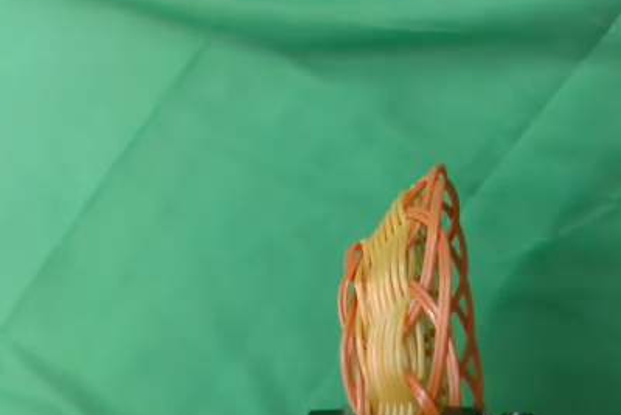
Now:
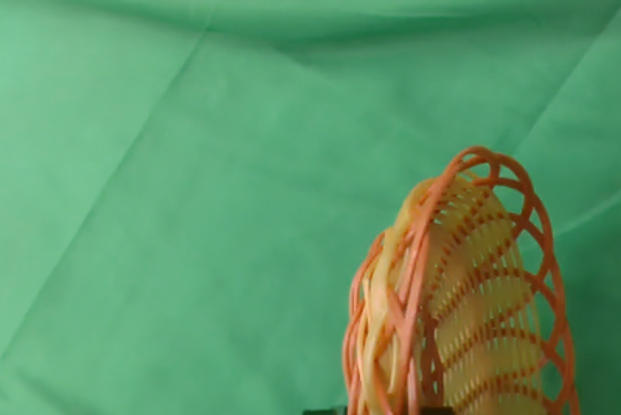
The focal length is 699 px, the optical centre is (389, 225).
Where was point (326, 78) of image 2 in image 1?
[323, 84]
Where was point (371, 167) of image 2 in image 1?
[361, 171]
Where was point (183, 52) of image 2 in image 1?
[191, 49]
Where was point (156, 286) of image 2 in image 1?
[149, 272]
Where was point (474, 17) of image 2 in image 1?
[466, 35]
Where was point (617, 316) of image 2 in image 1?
[585, 329]
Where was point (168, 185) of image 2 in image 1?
[167, 176]
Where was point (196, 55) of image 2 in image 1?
[202, 54]
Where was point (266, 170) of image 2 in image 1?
[260, 168]
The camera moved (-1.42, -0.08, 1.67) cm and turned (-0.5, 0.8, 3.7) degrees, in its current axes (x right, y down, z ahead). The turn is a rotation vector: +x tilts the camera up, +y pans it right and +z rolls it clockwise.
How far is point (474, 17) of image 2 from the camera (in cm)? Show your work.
Same point in image 1: (466, 35)
Lens distortion: small
Without the rotation = (466, 35) rotated by (0.5, -0.8, -3.7) degrees = (444, 24)
Shift in x = 444 - 474 = -30 px
Pixels from centre = 444 - 389 = 55 px
Depth = (focal length * move right - pixels from centre * move ahead) / shift = (699 * (-1.42) - 55 * 1.67) / (-30) = (-992.58 - 91.85) / (-30) = -1084.43 / (-30) = 36.1 cm
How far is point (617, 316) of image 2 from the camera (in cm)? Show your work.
Same point in image 1: (585, 329)
Lens distortion: small
Without the rotation = (585, 329) rotated by (0.5, -0.8, -3.7) degrees = (580, 310)
Shift in x = 580 - 617 = -37 px
Pixels from centre = 580 - 389 = 191 px
Depth = (focal length * move right - pixels from centre * move ahead) / shift = (699 * (-1.42) - 191 * 1.67) / (-37) = (-992.58 - 318.97) / (-37) = -1311.55 / (-37) = 35.4 cm
